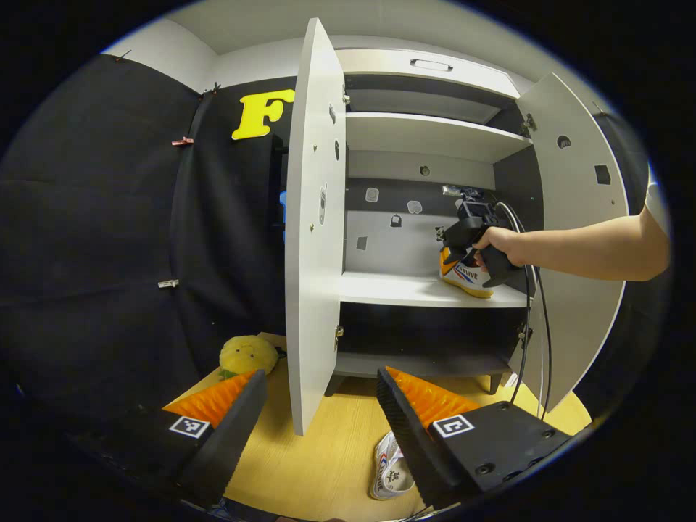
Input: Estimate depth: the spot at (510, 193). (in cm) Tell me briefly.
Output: Measured from the camera, the spot at (510, 193) is 53.3 cm away.
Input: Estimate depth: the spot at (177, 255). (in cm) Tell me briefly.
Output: Measured from the camera, the spot at (177, 255) is 78.1 cm away.
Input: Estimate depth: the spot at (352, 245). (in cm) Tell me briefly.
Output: Measured from the camera, the spot at (352, 245) is 72.3 cm away.
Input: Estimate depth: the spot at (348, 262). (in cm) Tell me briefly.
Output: Measured from the camera, the spot at (348, 262) is 73.2 cm away.
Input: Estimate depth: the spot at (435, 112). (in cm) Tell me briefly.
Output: Measured from the camera, the spot at (435, 112) is 58.6 cm away.
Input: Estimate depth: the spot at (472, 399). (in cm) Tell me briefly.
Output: Measured from the camera, the spot at (472, 399) is 45.8 cm away.
